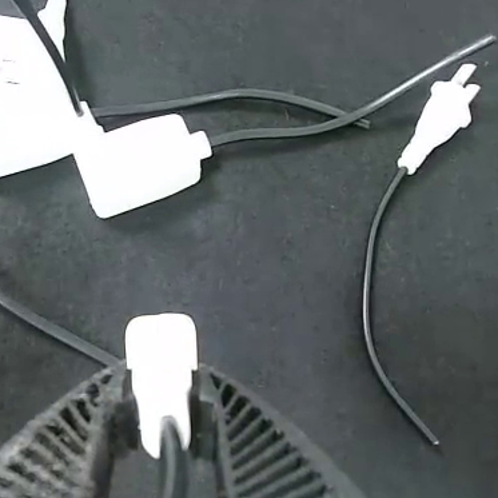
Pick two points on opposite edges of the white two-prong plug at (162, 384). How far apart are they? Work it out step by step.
True span: about 1.2 cm
Edge pixels: (132, 387), (191, 383)
Span in the image = sqrt((191 - 132)^2 + (387 - 383)^2) = 59 px
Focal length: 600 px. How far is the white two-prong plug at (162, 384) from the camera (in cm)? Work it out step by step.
Distance from the camera = focal length * true span / span in the image = 600 * 1.2 / 59 = 12.2 cm
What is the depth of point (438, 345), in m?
0.244
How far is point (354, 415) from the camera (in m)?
0.236
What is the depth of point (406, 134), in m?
0.273
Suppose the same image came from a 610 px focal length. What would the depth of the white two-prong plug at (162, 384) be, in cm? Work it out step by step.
Distance from the camera = focal length * true span / span in the image = 610 * 1.2 / 59 = 12.4 cm
